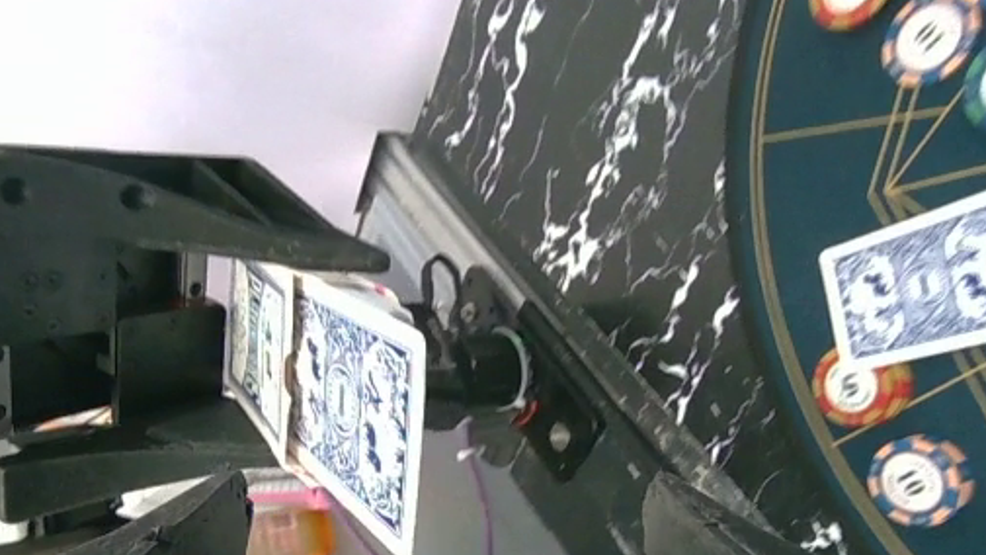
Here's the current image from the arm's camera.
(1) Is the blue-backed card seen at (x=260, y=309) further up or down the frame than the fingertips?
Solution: up
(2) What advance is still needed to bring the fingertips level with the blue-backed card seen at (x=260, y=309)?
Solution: 4.4 in
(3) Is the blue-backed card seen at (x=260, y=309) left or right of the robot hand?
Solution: left
